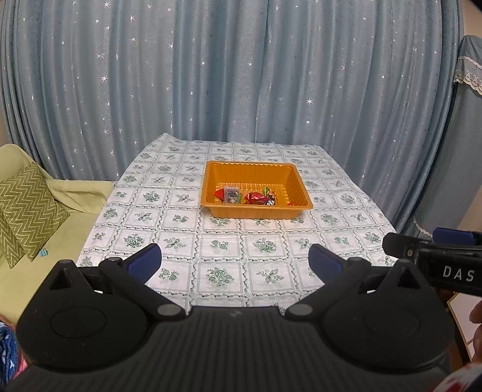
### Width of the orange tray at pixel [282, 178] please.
10.8 inches or so.

